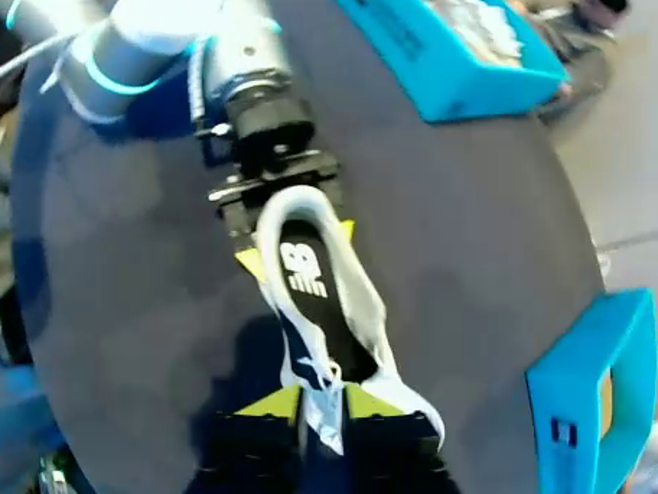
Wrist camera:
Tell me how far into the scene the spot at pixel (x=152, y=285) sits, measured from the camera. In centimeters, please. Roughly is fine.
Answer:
30 cm
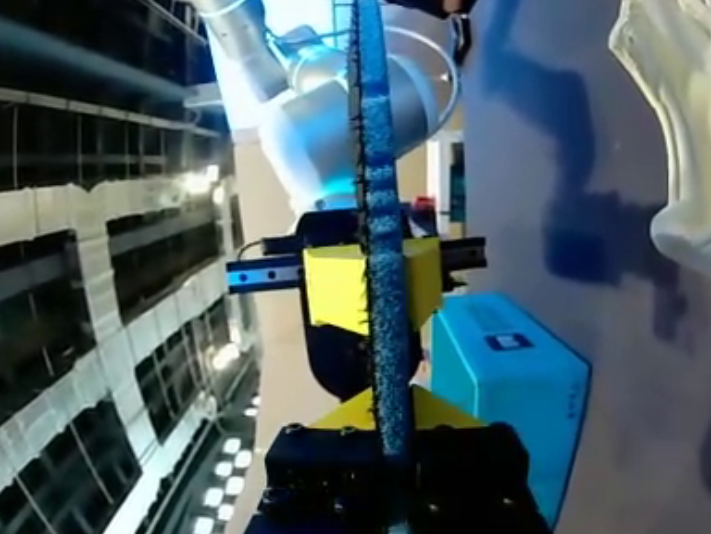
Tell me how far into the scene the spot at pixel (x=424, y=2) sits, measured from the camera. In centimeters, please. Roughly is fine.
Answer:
114 cm
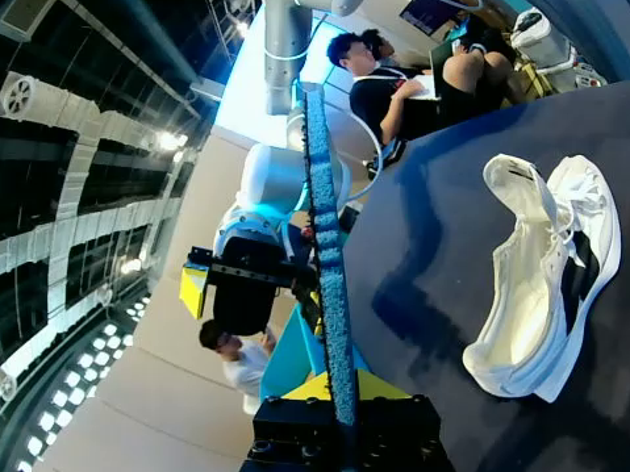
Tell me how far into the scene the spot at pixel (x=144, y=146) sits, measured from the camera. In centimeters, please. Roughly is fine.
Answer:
510 cm
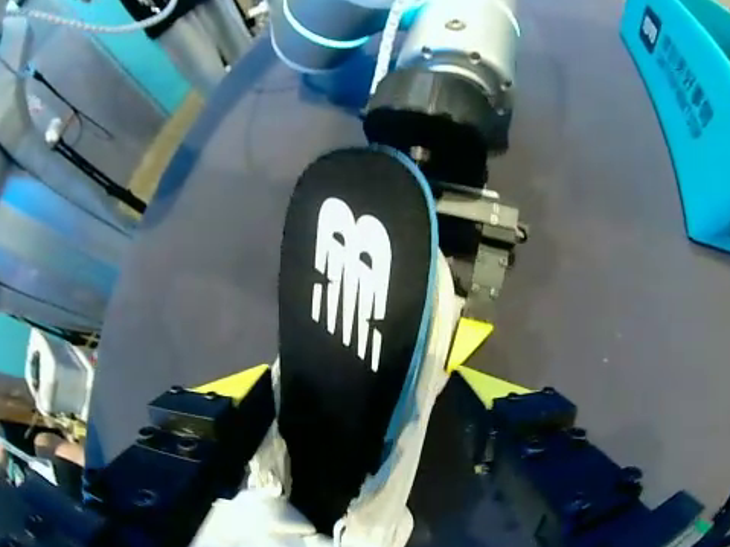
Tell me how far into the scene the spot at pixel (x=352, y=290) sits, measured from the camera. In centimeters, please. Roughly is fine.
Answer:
12 cm
